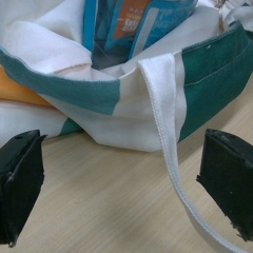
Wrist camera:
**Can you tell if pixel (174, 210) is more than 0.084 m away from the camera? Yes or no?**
yes

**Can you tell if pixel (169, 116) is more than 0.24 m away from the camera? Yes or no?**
no

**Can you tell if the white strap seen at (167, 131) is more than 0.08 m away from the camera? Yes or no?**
yes

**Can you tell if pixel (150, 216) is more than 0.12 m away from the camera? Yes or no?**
yes

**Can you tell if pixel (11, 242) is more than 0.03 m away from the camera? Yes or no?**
yes

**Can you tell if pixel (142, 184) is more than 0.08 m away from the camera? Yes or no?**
yes

